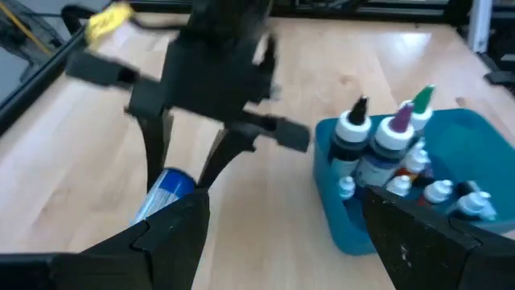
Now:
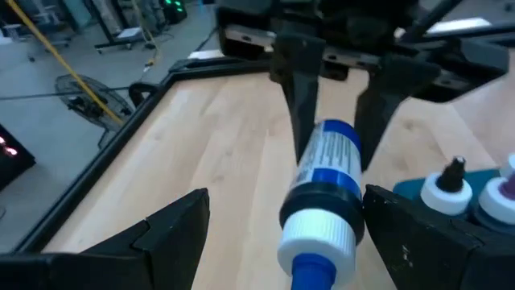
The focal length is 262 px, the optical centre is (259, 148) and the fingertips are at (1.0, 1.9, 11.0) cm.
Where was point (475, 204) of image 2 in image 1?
[372, 136]
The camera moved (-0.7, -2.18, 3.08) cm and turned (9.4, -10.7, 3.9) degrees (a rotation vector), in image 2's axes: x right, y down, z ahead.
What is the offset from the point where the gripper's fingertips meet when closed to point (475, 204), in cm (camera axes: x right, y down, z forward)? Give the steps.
Same point in image 1: (372, 136)
Lens distortion: small
Corrected for the turn = (372, 136) rotated by (-9.4, 10.7, -3.9) degrees = (437, 170)
Parallax in x = 437 - 475 = -38 px
Pixels from centre = 437 - 259 = 178 px
Depth = (focal length · move right - pixels from centre · move ahead) / parallax = (262 · (-0.7) - 178 · 3.08) / (-38) = (-183.4 - 548.24) / (-38) = -731.64 / (-38) = 19.3 cm
Right of the camera ≈ 16.2 cm
Down from the camera ≈ 4.2 cm
From the fingertips = (right, down, depth) - fingertips = (16.2, 4.2, 19.3) - (1.0, 1.9, 11.0) = (15.2, 2.3, 8.3) cm
Between the fingers? no
